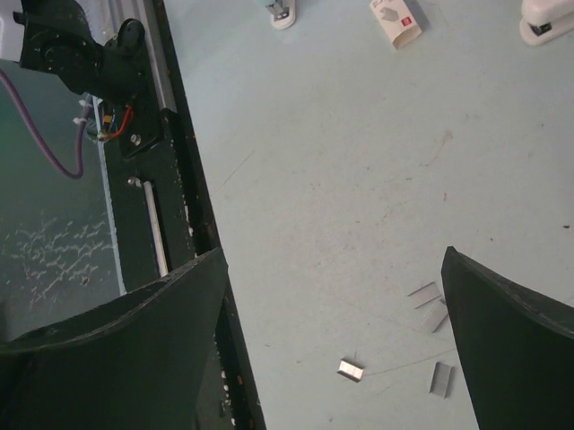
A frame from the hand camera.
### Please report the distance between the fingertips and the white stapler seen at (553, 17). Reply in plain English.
The distance from the fingertips to the white stapler seen at (553, 17) is 283 mm.

